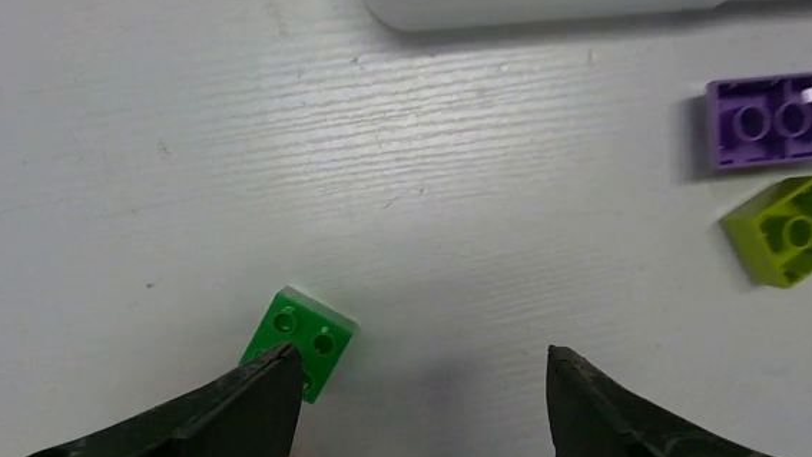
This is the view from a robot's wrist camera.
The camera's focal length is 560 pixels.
Suppose a fan blew on the purple lego near (x=785, y=118) from the side that faces the centre of the picture. Which way would it get pushed, left or right?
A. right
B. left
A.

Of two statements, 'the purple lego near (x=785, y=118) is left of the centre' and 'the purple lego near (x=785, y=118) is right of the centre', which is false, the second or the first?
A. the first
B. the second
A.

